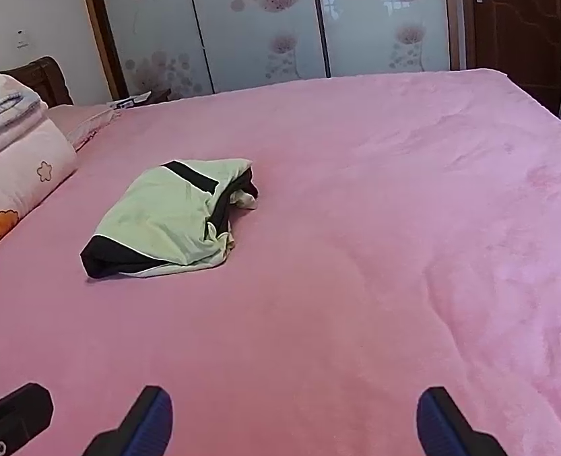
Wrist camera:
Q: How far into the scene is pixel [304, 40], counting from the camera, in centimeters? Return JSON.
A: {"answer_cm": 218}
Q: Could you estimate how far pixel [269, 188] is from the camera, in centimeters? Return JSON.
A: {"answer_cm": 82}
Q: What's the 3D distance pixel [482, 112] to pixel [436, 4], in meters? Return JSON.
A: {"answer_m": 1.30}
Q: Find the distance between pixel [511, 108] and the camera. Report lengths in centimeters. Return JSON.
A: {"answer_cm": 103}
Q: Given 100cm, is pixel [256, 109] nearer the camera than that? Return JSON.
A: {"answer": false}
